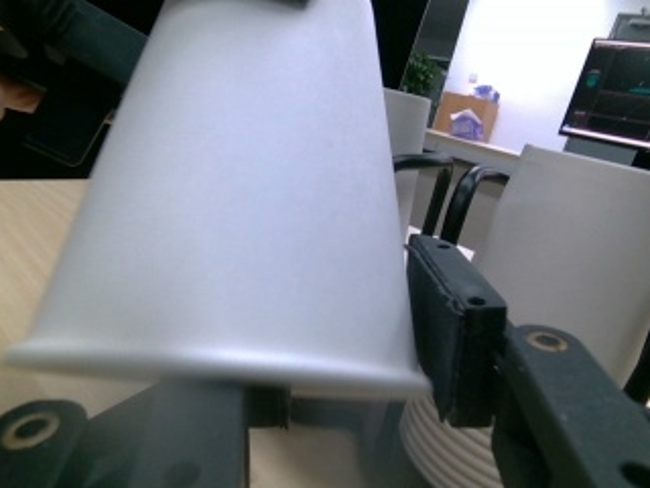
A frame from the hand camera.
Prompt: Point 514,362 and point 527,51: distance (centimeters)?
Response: Straight line: 312.4 cm.

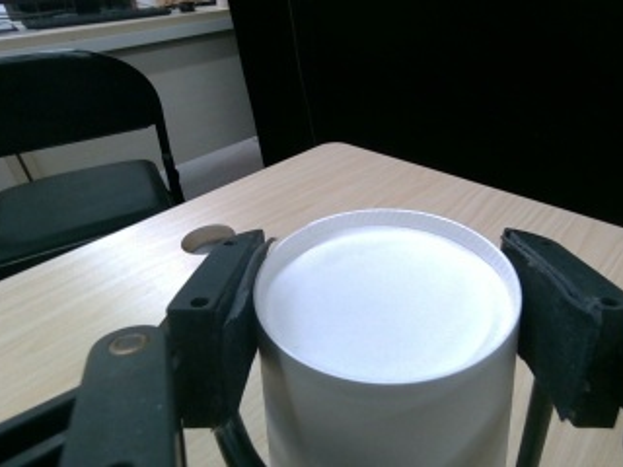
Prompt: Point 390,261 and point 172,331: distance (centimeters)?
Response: Straight line: 4.9 cm.

